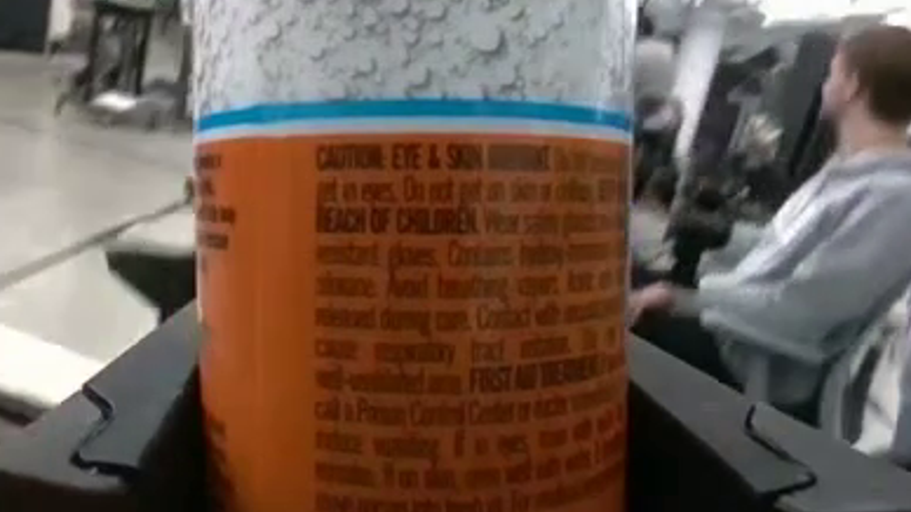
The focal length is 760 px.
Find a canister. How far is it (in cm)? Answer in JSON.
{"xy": [414, 135], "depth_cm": 6.4}
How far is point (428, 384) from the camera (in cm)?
6.3
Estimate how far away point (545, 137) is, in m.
0.065
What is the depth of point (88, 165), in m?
4.416
